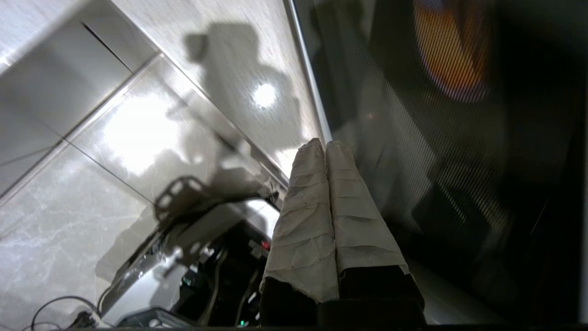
**If I'm looking through this camera, how far away is point 209,199?**
1.225 m

**What depth would a depth sensor at the camera report for point 104,177?**
1.090 m

**Nearer to camera: point 190,66, or point 101,236?**
Point 190,66

**How far does the camera sit from point 46,295?**
1.097 m

**Where along the depth axis is point 128,239, counting from the camera?**
1.170 m

